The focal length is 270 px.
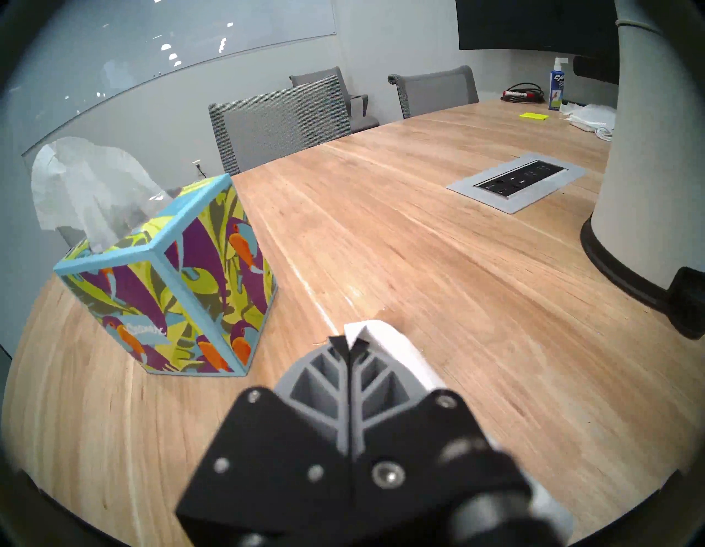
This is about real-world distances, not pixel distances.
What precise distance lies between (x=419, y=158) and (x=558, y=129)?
434mm

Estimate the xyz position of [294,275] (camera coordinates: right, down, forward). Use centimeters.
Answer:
(-6.4, 0.4, 30.6)

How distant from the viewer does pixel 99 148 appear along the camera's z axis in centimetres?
14.8

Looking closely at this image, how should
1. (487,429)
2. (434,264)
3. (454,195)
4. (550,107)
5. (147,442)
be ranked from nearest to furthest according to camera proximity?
1. (487,429)
2. (147,442)
3. (434,264)
4. (454,195)
5. (550,107)

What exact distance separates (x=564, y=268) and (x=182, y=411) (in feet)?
1.213

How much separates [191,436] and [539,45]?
1382 millimetres

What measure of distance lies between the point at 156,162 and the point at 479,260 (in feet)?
7.890

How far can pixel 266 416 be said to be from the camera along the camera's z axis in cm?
6.9

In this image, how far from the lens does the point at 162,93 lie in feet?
5.325

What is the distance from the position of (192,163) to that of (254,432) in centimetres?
244.4

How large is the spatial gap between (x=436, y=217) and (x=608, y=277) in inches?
7.97

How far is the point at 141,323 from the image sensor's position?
173 millimetres

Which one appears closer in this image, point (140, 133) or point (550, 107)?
point (550, 107)

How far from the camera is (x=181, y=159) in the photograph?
192.2cm

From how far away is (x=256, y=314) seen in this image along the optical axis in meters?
0.237

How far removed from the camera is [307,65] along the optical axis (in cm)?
199.7

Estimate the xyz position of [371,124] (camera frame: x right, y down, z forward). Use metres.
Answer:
(0.156, -1.128, 1.982)

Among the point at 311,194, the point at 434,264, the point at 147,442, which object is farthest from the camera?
the point at 311,194

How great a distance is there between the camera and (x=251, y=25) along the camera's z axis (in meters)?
1.654

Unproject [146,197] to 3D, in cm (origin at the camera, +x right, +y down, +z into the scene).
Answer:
(-14.4, -5.2, 17.0)

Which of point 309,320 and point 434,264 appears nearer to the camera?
point 309,320

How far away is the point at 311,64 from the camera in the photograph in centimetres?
200.6

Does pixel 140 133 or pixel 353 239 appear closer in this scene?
pixel 353 239
